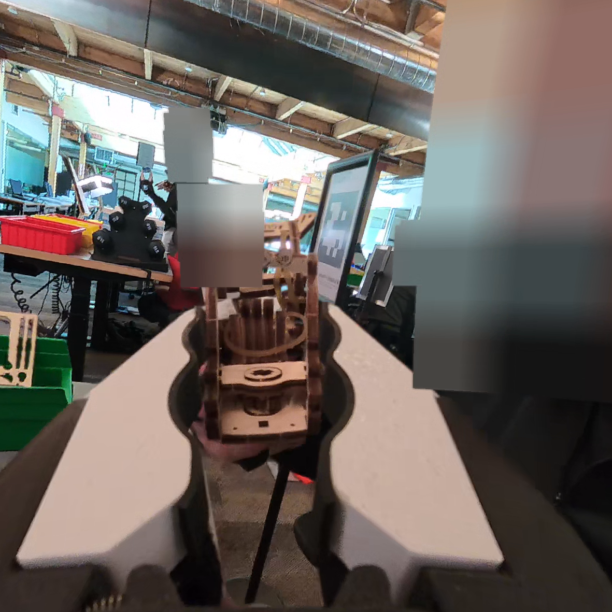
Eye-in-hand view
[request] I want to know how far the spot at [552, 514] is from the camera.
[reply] About 69 mm
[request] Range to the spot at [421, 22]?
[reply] About 4219 mm
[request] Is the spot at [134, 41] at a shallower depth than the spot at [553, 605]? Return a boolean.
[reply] False
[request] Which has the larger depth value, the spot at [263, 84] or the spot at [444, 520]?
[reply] The spot at [263, 84]
